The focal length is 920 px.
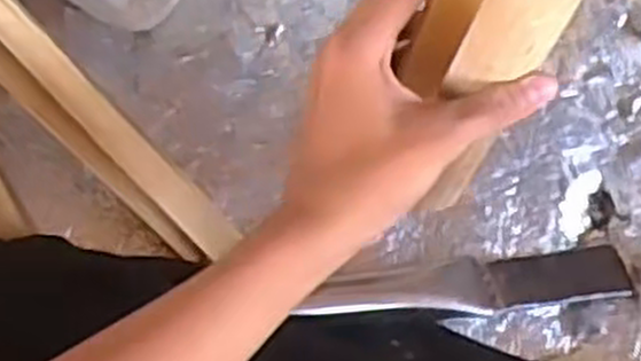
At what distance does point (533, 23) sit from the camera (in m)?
0.429

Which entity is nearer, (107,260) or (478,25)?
(478,25)

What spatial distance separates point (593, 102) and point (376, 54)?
25.1 cm

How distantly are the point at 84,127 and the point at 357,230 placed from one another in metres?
0.202

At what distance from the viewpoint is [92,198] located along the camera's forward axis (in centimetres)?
58.7

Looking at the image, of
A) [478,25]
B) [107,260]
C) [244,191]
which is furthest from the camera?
[244,191]

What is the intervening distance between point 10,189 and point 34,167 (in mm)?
45

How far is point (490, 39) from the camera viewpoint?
0.443 metres

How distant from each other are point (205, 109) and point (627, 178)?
28.3 cm

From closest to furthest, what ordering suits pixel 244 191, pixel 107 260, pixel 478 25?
pixel 478 25, pixel 107 260, pixel 244 191

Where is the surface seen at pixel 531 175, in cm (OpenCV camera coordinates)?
(13.6, -0.4, 62.0)

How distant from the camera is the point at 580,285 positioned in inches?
23.43

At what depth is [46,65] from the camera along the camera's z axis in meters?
0.552

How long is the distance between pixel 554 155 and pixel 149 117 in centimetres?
27.0

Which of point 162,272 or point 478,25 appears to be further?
point 162,272

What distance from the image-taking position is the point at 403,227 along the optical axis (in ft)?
1.972

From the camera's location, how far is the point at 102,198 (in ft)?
1.928

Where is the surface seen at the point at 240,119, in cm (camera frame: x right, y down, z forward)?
(-5.4, -4.1, 61.7)

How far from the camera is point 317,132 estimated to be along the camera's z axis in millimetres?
455

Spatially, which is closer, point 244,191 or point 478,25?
point 478,25

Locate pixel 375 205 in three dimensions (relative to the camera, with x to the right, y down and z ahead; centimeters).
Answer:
(2.6, 1.2, 45.4)

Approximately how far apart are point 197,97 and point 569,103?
0.832ft

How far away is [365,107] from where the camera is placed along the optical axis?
454mm
